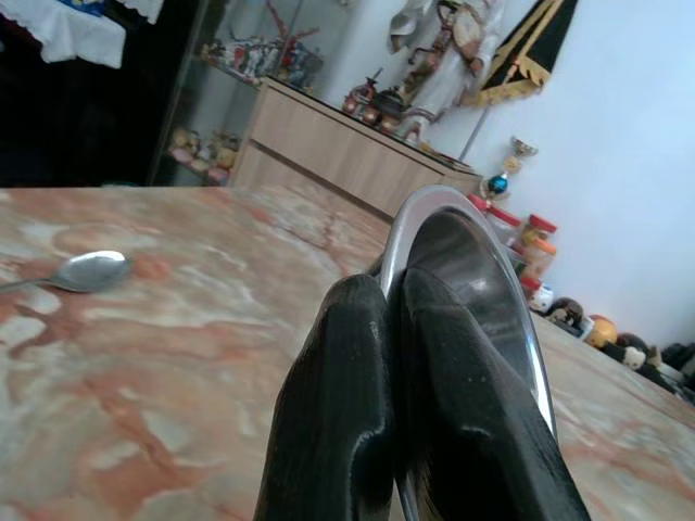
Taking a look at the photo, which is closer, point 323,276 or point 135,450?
point 135,450

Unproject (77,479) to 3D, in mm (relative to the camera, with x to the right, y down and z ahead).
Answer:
(-126, 101, 204)

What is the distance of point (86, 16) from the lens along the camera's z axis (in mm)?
1286

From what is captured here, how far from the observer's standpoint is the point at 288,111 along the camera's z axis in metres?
1.20

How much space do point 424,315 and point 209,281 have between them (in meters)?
0.37

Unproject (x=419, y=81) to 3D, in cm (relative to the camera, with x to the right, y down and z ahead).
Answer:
(21.6, -55.7, 136.8)

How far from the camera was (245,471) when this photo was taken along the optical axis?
24.8 cm

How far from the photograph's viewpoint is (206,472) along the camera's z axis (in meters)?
0.24

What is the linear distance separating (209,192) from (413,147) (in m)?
0.62

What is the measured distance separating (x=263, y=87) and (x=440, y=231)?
1.20m

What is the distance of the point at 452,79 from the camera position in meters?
1.35

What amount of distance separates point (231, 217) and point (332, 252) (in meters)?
0.15

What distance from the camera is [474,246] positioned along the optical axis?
0.17 m

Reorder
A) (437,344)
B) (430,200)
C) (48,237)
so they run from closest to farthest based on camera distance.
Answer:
(437,344) → (430,200) → (48,237)

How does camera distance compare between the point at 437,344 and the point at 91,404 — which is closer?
the point at 437,344

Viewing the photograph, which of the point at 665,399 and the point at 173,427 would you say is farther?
the point at 665,399

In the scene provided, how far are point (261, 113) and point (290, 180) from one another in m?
0.21

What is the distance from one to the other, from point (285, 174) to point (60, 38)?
0.74m

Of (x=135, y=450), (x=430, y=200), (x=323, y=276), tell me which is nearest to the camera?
(x=430, y=200)

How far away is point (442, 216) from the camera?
0.15m

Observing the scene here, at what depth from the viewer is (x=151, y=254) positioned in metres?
0.41

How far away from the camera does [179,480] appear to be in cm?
22.6

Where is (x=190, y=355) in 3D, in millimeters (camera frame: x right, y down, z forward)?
(-113, 67, 314)
